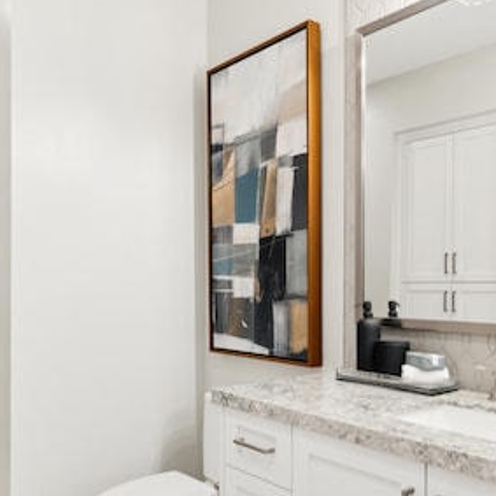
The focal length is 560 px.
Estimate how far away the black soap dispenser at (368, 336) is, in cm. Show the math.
Endpoints: (368, 300), (368, 371)
Physical size: about 22.8 cm
Size in the image = 371 - 300 = 71 px
Distance from the camera = focal length * physical size / size in the image = 560 * 22.8 / 71 = 179.8 cm
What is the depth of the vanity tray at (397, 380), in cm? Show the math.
Endpoints: (335, 376), (457, 390)
Physical size: about 35.5 cm
Size in the image = sqrt((457 - 335)^2 + (390 - 376)^2) = 123 px
Distance from the camera = focal length * physical size / size in the image = 560 * 35.5 / 123 = 161.6 cm
